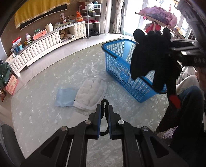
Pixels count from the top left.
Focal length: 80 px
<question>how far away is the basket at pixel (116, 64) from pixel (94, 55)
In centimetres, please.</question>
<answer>22 centimetres</answer>
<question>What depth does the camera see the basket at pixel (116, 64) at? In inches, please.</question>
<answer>10 inches</answer>
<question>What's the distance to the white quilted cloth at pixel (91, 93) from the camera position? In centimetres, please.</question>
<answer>26 centimetres</answer>
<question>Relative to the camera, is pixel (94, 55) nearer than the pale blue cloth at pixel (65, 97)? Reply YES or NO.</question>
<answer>NO</answer>
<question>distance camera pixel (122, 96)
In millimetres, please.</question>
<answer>295 millimetres</answer>
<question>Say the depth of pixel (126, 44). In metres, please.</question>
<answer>0.33 metres</answer>
